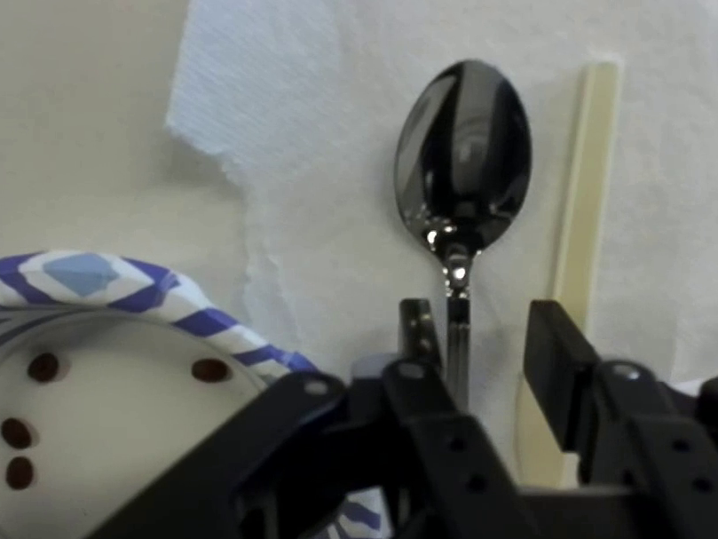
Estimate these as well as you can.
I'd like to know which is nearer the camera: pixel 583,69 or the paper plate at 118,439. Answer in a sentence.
Pixel 583,69 sits closer.
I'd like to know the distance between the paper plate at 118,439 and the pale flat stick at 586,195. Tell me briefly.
Best guess: 156 millimetres.
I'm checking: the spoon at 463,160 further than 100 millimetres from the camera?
Yes.
